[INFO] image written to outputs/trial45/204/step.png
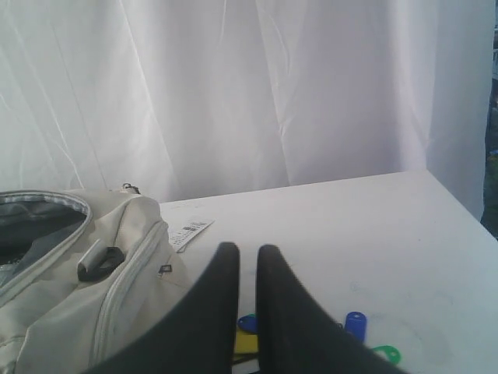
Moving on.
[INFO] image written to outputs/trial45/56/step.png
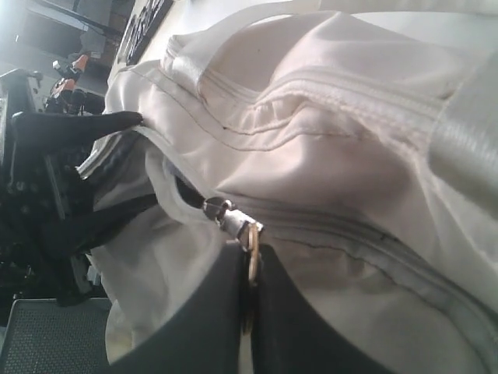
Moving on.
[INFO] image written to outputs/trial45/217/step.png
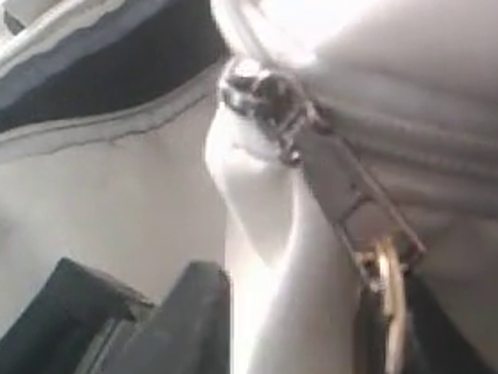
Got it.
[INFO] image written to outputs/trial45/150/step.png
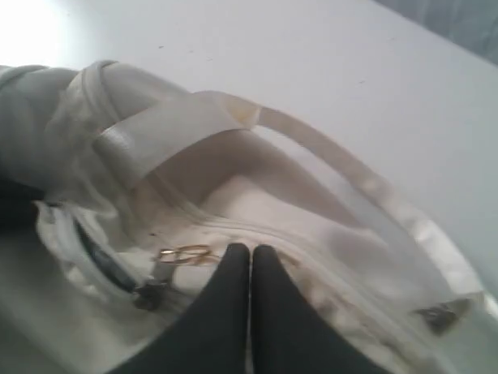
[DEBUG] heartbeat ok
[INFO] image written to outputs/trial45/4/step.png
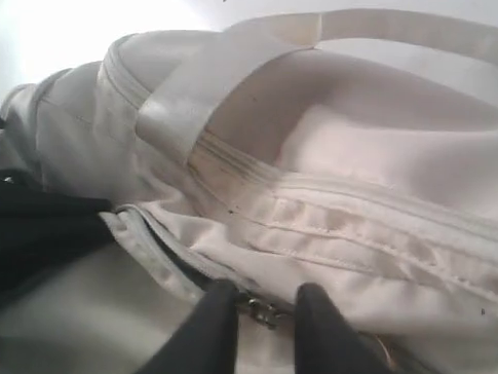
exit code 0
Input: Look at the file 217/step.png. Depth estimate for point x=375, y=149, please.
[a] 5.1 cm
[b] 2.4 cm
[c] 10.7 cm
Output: c
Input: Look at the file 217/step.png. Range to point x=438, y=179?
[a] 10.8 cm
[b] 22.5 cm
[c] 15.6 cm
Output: a
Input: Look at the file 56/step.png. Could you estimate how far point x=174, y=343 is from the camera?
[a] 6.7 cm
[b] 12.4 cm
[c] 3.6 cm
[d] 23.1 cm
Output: a
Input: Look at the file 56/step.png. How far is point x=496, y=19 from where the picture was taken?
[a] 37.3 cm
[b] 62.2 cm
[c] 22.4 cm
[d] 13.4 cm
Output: c
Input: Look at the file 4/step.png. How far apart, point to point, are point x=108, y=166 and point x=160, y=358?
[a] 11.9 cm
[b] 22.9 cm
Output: b
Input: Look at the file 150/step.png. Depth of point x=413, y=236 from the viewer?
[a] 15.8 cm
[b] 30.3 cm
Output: b
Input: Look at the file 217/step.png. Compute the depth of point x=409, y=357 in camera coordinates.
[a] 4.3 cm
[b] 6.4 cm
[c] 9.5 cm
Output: c
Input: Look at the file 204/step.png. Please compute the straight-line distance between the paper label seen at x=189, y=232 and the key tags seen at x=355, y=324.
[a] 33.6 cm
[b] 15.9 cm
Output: a
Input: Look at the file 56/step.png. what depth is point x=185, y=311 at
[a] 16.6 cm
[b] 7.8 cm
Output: b
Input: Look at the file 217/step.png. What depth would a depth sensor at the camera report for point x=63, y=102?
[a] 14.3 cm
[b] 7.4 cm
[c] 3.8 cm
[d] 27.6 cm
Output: d
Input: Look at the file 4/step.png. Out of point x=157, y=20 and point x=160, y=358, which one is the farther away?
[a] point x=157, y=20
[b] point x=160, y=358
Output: a
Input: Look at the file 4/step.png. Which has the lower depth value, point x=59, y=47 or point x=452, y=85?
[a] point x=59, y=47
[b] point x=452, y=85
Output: b
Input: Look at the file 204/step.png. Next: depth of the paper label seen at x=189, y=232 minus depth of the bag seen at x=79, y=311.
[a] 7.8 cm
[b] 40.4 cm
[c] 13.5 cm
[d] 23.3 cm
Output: b
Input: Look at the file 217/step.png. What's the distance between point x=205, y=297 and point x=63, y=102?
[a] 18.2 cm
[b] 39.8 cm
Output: a
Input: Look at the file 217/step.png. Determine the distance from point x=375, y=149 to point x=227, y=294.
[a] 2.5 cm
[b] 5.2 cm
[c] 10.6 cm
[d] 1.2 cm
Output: a
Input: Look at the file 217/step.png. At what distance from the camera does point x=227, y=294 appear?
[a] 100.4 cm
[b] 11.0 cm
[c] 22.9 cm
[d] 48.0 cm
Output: b
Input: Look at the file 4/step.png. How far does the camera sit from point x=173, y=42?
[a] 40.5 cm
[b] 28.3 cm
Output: b
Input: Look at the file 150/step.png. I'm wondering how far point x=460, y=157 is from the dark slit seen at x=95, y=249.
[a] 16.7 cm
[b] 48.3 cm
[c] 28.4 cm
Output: c
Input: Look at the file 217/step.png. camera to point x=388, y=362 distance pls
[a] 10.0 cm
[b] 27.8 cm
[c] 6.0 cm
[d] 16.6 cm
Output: a
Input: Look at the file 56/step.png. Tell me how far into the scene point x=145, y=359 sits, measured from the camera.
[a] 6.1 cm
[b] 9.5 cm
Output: a
